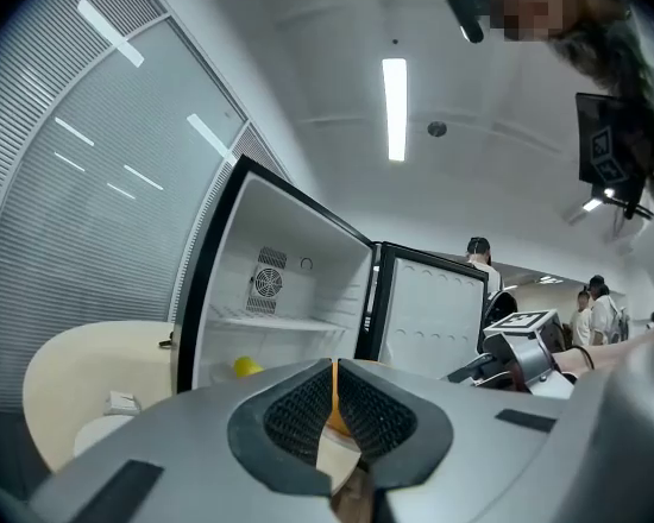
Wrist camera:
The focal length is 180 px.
### Give me the depth of the surface at 398,218. [metres] Round it. Number only.
2.9

### The surface at 307,176 or the door @ 433,310: which one is nearer the camera?
door @ 433,310

### From where this photo was taken, how far away is the surface at 295,169, in metres? Round it. Number only.
2.3

### Which is nearer to us in this shot, the surface at 489,235 or the surface at 315,313?
surface at 315,313

